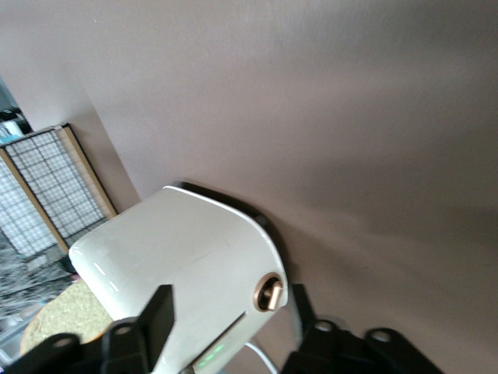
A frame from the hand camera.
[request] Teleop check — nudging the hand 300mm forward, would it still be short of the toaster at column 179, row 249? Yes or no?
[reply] no
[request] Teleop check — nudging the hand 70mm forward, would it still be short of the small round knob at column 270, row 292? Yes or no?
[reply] yes
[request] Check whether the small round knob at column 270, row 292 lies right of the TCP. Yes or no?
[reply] yes
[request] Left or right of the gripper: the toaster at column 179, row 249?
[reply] left
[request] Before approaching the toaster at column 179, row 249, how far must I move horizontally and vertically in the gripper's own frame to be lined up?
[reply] left by 60mm, down by 21mm
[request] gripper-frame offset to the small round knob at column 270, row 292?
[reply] right by 27mm, down by 67mm, forward by 131mm
